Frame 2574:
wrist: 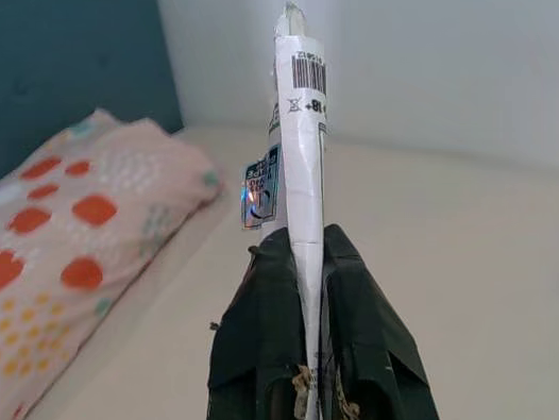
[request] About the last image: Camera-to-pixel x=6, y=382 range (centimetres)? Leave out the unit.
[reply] 49.1
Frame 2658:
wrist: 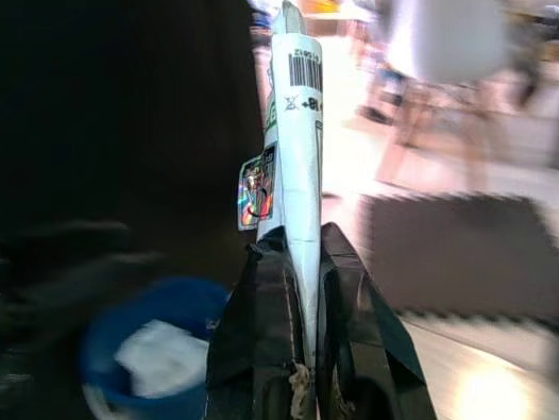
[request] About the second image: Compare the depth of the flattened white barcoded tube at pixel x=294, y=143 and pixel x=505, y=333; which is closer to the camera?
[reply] flattened white barcoded tube at pixel x=294, y=143
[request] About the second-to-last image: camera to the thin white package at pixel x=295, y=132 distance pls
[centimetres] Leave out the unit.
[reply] 11.4
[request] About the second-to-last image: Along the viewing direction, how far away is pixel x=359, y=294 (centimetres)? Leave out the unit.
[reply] 7.8
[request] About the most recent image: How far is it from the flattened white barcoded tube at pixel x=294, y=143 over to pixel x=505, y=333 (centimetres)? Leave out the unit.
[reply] 112.0
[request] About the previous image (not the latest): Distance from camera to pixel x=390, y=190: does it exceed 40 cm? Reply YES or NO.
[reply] YES
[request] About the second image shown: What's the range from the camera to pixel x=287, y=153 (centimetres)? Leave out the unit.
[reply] 11.3
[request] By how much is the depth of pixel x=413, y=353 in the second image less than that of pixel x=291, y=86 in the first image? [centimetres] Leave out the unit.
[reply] 4.6
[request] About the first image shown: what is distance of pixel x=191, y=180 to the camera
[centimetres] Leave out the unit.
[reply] 78.6
